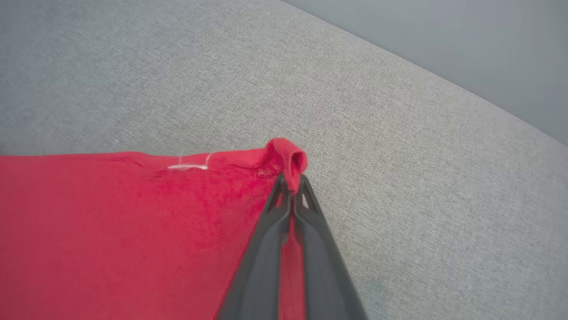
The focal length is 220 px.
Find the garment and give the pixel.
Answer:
(290, 160)

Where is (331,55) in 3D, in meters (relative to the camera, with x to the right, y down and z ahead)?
(0.050, -0.106, 0.222)

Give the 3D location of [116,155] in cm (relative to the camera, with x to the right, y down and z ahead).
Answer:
(-12.5, -0.3, 16.2)

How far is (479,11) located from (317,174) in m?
0.331

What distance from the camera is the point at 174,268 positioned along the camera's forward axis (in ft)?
0.466

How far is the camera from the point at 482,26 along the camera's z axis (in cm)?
28.8

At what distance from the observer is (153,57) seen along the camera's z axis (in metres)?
0.205

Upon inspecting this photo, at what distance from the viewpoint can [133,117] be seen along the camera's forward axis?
0.188 m

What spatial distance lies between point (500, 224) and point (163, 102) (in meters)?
0.310

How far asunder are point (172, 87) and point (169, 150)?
0.196 ft

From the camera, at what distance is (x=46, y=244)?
140 millimetres

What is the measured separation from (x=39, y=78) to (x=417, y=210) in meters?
0.364

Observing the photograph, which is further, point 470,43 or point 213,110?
point 470,43

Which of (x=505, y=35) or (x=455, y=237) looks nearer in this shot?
(x=455, y=237)

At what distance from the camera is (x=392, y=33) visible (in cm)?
33.8

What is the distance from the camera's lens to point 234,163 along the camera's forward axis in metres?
0.151

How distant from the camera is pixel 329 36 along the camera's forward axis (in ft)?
0.757
